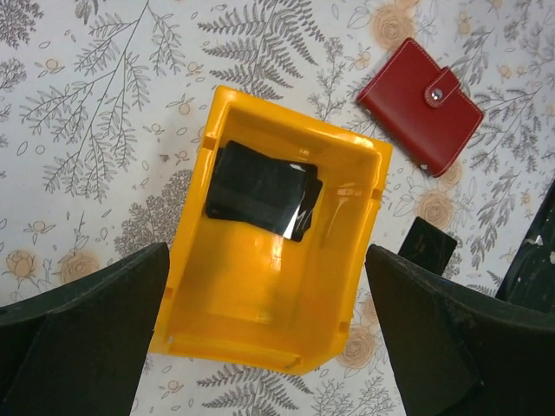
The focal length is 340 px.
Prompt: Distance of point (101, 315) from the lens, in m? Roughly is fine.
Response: I'd say 0.09 meters.

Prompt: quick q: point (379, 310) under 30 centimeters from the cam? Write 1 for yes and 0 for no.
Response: 1

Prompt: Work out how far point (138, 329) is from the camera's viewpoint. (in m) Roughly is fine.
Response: Depth: 0.12 meters.

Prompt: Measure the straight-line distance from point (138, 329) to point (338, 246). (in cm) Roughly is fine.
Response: My estimate is 16 centimeters.

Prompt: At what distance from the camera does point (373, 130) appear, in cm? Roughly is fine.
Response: It's about 30 centimeters away.

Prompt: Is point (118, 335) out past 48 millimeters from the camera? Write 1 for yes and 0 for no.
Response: 1

